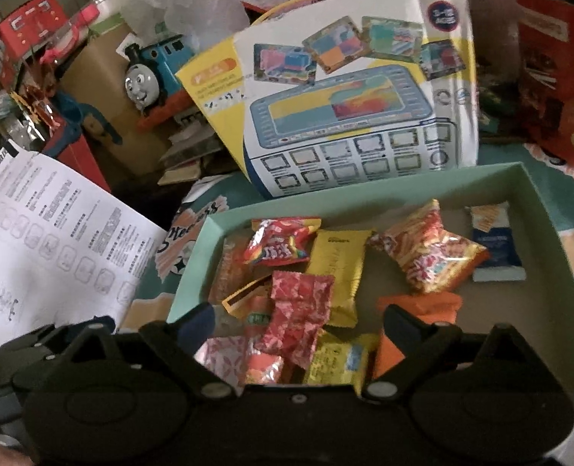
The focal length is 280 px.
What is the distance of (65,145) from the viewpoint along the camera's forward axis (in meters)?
0.395

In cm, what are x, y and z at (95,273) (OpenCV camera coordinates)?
(-33.5, 6.7, 40.9)

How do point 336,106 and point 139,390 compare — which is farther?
point 336,106

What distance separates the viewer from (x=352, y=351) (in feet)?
0.696

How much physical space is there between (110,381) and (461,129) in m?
0.346

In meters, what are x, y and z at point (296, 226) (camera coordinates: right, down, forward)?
(0.011, -0.008, 0.321)

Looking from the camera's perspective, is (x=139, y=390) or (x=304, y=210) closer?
(x=139, y=390)

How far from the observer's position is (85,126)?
583 millimetres

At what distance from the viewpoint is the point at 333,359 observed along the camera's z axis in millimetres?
215

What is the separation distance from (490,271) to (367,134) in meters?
0.196

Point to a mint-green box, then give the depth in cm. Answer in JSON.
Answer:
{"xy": [382, 186], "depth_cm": 27.7}

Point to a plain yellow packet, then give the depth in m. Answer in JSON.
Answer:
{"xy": [339, 262], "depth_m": 0.273}

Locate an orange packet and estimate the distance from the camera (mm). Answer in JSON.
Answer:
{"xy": [420, 308], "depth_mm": 196}

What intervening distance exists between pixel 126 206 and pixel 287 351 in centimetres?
43.2

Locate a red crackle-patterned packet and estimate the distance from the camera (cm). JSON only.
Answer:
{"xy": [299, 311], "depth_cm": 24.2}

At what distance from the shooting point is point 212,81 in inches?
10.78

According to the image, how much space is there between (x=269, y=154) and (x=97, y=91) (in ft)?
1.671

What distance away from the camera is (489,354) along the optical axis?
0.060 m

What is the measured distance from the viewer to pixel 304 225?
0.323 meters

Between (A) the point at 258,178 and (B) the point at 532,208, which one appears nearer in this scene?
(B) the point at 532,208

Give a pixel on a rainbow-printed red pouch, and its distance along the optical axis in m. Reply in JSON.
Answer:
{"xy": [280, 247], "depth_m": 0.300}

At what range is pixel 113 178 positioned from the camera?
716 mm
